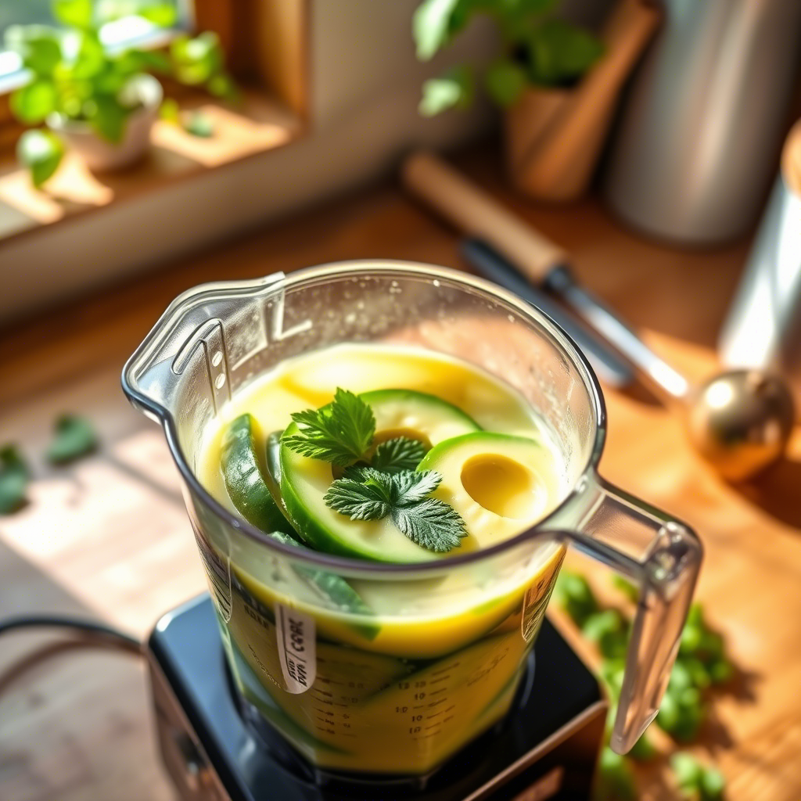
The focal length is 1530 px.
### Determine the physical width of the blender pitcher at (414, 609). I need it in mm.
151 mm

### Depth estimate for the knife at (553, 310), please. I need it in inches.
33.9 in

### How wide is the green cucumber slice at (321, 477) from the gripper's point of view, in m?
0.063 m

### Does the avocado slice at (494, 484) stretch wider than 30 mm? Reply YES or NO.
YES

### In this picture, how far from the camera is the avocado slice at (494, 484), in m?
0.515 m

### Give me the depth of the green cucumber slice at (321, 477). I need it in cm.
50.8 cm

